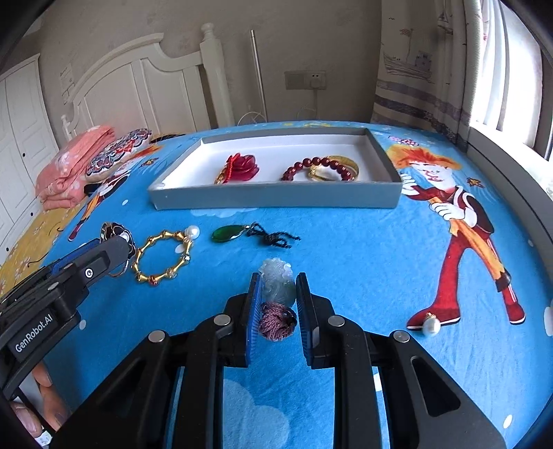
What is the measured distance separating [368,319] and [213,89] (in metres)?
1.01

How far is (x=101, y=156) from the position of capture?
658mm

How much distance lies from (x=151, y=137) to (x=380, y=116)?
961 mm

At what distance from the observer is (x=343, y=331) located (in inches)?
2.66

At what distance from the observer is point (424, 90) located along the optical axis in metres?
0.42

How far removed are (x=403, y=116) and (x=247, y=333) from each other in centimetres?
69.6

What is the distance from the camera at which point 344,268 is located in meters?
0.16

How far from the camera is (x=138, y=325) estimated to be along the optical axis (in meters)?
0.14

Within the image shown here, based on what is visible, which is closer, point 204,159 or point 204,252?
point 204,252

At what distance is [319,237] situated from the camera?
0.19 m

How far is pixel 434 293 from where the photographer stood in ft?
0.43

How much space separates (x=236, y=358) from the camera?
6.2 cm

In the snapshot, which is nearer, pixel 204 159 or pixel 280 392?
pixel 280 392

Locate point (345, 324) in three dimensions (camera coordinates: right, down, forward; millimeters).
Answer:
(25, 36, 72)

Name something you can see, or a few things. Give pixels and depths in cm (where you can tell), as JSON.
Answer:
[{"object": "loose pearl earring", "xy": [431, 325], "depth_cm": 10.6}, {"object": "pale jade pendant", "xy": [276, 283], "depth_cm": 11.7}, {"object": "mauve cord knot", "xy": [276, 325]}, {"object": "grey tray", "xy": [276, 198], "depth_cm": 21.6}, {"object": "patterned cushion", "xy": [117, 152], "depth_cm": 64.7}, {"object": "gold bangle", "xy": [321, 169]}]

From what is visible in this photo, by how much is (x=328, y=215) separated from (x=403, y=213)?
0.08 meters

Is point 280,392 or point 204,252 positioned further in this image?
point 204,252

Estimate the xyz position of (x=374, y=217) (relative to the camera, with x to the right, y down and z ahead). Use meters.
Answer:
(0.097, -0.011, 0.200)
